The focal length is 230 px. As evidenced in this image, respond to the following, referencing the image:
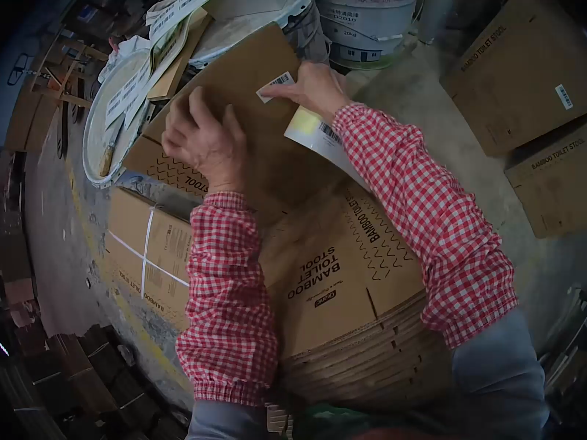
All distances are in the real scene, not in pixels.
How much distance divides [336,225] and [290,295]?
6.70 inches

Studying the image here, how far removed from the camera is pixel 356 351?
226mm

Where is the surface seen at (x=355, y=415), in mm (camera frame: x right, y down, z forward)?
(79, 255, 202)

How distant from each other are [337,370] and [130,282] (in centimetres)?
70.6

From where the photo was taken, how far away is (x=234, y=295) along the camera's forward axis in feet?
0.837

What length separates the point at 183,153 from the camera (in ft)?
0.879

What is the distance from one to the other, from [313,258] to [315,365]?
0.203 meters

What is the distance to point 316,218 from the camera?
54.9 cm

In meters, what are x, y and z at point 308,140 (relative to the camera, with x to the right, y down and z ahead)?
(0.021, -0.117, 0.314)

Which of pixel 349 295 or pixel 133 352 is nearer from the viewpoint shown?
pixel 349 295

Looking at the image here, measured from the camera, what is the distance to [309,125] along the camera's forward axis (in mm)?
312

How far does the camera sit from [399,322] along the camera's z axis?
0.697 ft

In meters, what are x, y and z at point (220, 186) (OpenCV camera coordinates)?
(-0.096, -0.044, 0.287)

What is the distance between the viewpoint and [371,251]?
30.3cm

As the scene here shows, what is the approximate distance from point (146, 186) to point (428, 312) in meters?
1.106

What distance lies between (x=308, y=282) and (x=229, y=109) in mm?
290

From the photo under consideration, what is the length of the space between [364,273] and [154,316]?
1.057 meters

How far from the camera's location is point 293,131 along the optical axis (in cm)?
32.4

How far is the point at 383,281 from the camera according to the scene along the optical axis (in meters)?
0.243
